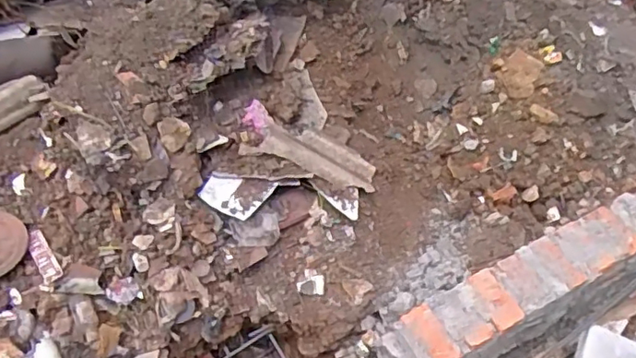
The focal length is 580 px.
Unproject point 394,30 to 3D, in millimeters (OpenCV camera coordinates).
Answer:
(251, -483, 1890)

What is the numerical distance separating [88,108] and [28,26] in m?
0.420

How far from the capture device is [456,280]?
162.2 cm

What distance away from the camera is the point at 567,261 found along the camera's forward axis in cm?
160.3

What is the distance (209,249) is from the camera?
1568mm

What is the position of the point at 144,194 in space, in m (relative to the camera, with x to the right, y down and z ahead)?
(-0.466, 0.041, 1.554)

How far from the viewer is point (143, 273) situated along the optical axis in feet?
5.041

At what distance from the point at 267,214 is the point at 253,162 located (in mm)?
149

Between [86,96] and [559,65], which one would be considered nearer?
[86,96]

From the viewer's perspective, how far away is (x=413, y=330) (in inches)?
57.15

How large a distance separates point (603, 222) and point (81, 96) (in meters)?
1.510

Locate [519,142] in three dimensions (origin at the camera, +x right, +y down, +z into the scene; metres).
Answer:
(0.616, -0.111, 1.771)

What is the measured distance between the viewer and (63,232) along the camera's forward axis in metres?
1.546

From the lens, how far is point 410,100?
1897 millimetres

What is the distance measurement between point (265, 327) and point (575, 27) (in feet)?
5.104

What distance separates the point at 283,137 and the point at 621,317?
3.680 ft

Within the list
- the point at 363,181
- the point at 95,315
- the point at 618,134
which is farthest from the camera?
the point at 618,134

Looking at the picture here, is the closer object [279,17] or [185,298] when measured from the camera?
[185,298]

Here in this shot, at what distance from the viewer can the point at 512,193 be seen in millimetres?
1738

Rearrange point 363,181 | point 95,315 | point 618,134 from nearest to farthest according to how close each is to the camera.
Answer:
point 95,315 → point 363,181 → point 618,134

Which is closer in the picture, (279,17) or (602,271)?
(602,271)

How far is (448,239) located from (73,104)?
3.649 feet

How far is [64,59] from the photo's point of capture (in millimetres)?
1676
